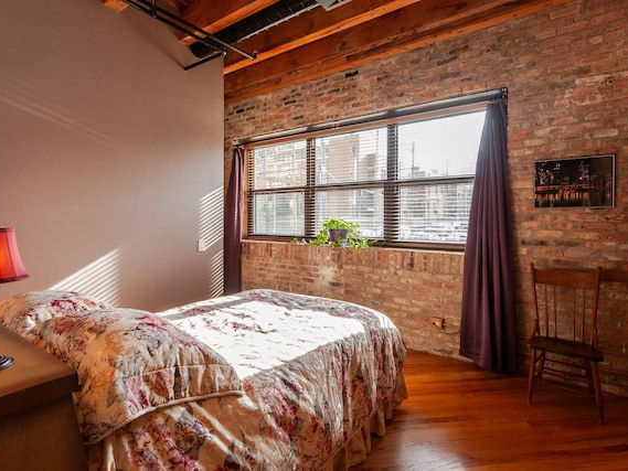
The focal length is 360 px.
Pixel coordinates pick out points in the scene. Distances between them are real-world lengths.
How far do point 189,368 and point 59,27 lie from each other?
2.61 metres

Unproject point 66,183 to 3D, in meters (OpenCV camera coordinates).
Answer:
(-1.73, -0.36, 2.52)

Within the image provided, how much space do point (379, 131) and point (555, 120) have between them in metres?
1.71

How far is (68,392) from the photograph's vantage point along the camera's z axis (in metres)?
0.89

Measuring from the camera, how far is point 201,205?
3.40 metres

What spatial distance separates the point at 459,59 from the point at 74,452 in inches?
153

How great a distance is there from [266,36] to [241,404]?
3.66 m

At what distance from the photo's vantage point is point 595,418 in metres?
2.47

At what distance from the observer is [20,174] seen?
90.3 inches

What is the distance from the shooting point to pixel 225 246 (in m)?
5.38

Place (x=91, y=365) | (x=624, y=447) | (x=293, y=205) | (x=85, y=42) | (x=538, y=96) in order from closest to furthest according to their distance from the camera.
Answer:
(x=91, y=365)
(x=624, y=447)
(x=85, y=42)
(x=538, y=96)
(x=293, y=205)

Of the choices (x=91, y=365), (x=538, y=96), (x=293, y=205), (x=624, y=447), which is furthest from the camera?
(x=293, y=205)

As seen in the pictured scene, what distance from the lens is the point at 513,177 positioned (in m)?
3.20

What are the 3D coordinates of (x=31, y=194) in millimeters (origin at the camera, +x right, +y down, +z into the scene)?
(-1841, -267, 2343)

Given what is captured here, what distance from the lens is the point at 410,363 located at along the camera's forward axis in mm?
3436

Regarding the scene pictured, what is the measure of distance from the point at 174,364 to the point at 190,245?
232 centimetres

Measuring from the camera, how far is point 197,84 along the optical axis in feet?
10.9

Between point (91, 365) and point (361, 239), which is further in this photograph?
point (361, 239)

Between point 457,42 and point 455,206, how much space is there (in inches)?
60.7

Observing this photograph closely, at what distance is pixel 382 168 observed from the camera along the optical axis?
163 inches

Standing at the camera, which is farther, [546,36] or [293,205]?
[293,205]

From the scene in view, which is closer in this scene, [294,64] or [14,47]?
[14,47]

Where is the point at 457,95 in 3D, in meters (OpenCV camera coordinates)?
(1.35, -1.32, 3.46)
